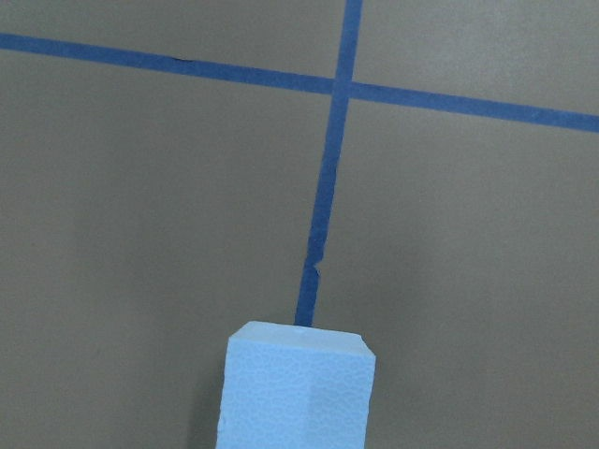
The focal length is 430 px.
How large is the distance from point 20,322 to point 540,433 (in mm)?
282

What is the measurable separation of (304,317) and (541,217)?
13.9 centimetres

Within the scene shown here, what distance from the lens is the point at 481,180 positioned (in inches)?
9.34

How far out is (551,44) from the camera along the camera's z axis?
24.5cm

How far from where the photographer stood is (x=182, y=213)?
0.239 m

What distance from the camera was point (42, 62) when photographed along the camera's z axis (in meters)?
0.252

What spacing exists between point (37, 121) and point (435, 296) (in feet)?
0.802

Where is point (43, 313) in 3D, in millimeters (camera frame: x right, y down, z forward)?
(-140, 50, 235)

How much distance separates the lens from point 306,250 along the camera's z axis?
235 mm

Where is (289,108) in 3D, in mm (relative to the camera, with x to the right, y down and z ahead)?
(-6, -65, 244)

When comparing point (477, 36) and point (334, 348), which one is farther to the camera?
point (477, 36)

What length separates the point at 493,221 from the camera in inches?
9.24

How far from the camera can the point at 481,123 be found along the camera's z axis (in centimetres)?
24.0

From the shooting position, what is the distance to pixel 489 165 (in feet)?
0.781

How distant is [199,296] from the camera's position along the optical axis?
0.768 ft

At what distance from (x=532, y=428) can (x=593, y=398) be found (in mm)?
36

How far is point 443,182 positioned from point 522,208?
4.5 cm

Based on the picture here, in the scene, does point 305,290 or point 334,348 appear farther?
point 305,290

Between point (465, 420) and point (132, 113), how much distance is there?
24.7 centimetres

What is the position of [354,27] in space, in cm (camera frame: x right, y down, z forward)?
(3.1, -11.3, 24.9)
